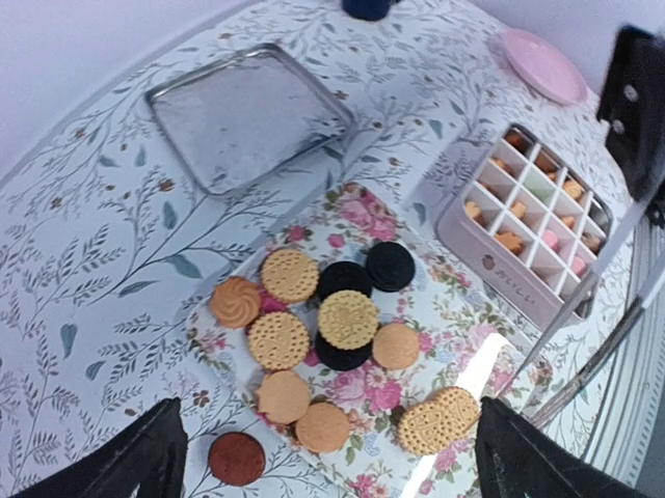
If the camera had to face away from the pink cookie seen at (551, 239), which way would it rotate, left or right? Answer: left
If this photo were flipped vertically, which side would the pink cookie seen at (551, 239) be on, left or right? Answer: right
